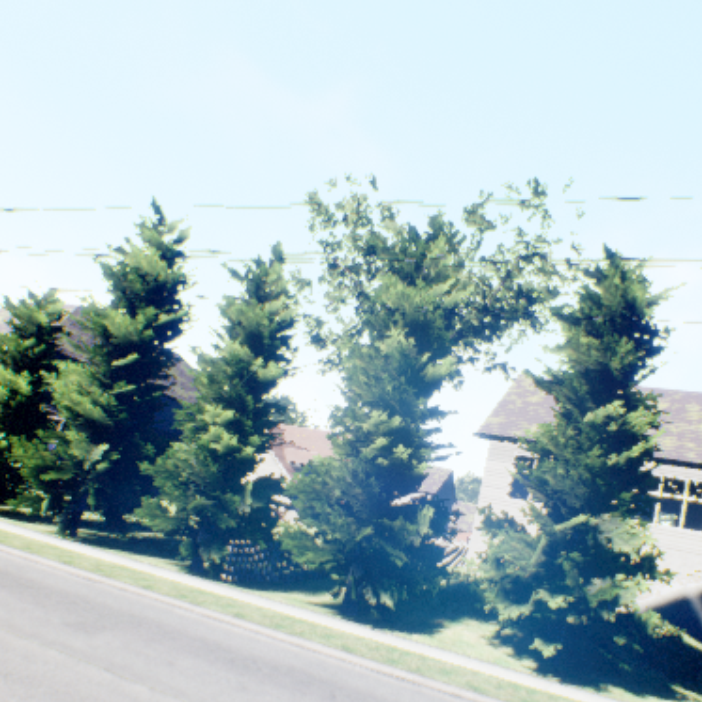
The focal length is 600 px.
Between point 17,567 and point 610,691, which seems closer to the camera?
point 610,691

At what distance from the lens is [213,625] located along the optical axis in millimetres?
11597

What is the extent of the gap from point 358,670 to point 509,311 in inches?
1188

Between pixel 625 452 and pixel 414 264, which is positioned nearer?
pixel 625 452

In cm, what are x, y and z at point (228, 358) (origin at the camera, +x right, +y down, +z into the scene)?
(-365, 36, 1915)

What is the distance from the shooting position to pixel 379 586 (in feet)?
48.5

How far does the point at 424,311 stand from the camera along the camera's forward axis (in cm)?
1699

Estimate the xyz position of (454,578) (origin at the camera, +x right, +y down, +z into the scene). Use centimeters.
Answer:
(349, 769, 1914)

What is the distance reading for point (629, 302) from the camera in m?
14.5

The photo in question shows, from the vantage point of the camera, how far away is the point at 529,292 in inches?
1439

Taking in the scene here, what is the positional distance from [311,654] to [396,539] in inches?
205

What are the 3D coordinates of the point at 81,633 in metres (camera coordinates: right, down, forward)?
(-4.17, 4.43, 9.32)

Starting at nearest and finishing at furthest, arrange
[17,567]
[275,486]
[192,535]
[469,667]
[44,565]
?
[469,667] < [17,567] < [44,565] < [192,535] < [275,486]

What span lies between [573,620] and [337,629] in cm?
763

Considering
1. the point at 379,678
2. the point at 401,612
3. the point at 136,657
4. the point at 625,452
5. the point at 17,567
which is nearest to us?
the point at 136,657

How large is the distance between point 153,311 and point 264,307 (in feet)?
13.8

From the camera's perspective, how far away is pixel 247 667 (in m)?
9.05

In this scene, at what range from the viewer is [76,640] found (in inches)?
349

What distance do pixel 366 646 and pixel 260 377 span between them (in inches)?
382

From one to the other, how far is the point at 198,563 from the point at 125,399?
272 inches

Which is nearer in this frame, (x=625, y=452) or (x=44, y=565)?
(x=625, y=452)

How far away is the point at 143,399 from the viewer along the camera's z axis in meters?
21.7

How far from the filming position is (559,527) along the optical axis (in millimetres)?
13416
